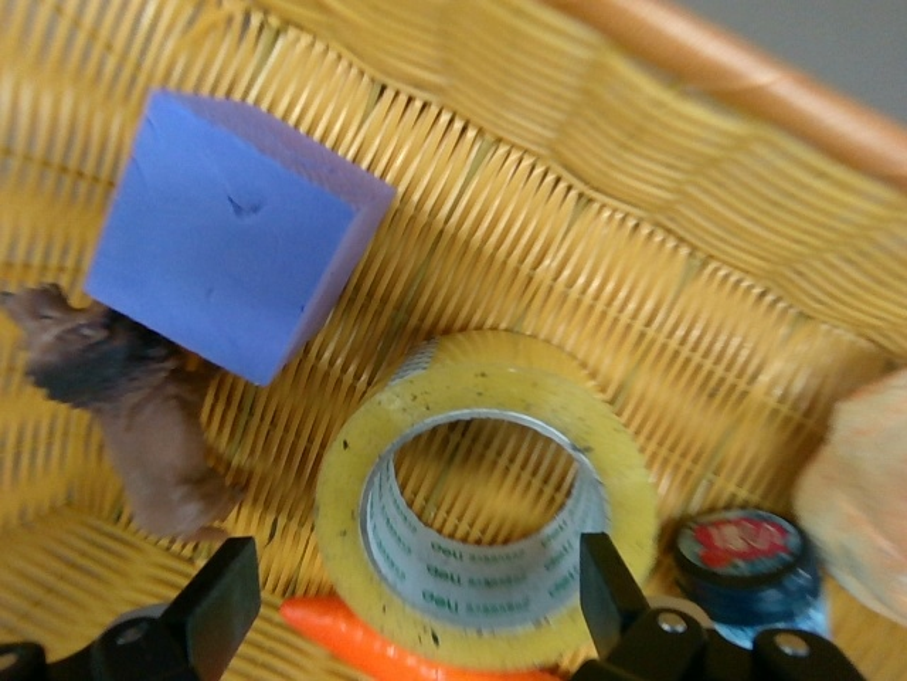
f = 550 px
**How far ahead of the fingertips is the small dark can, measured along the gripper's pointing direction?
(A) 0.4 in
(B) 0.9 in**
B

**Is moving up or moving down in the wrist cam view what aims the gripper at the purple block?
(A) down
(B) up**
B

**Lateral offset direction of the purple block relative to the TCP: left or right?
(A) left
(B) right**
A

**How far is the tape laterally from where the fingertips are?
(A) 0.9 in right
(B) 0.9 in left**
A

**what's the in-plane offset to the small dark can from the tool tip's line
(A) 4.4 in right; 0.8 in down
(B) 4.4 in left; 0.8 in down**
A

**In the approach direction, what's the distance between the fingertips and the tape?
(A) 1.2 in
(B) 0.6 in
(C) 2.1 in**
C

